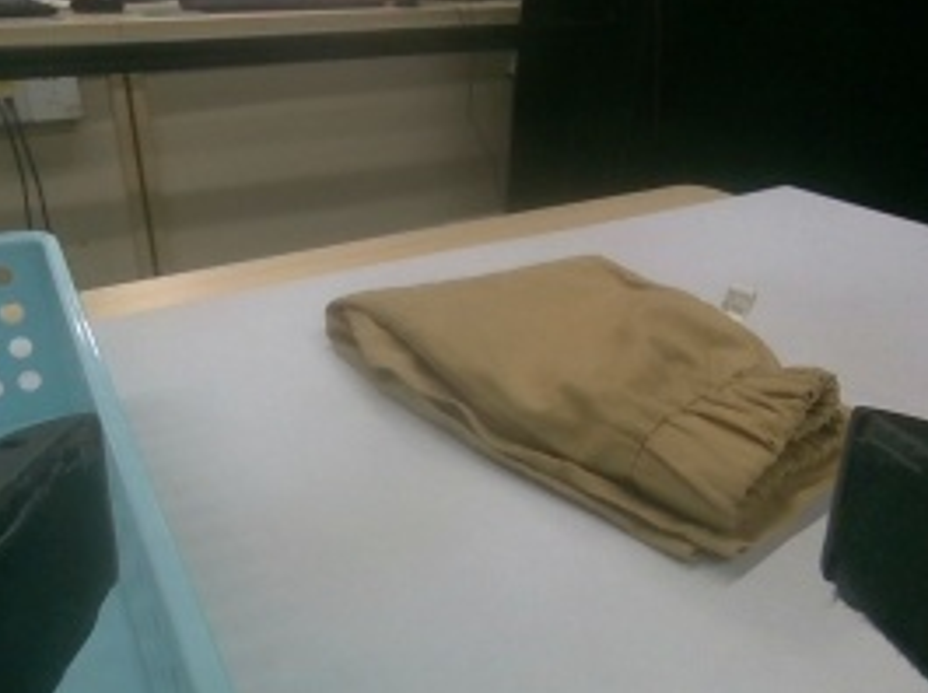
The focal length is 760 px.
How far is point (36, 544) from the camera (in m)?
0.074
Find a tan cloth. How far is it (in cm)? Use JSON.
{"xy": [579, 365], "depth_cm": 31.6}
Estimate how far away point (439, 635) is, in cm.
23.5
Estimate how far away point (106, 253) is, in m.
1.470
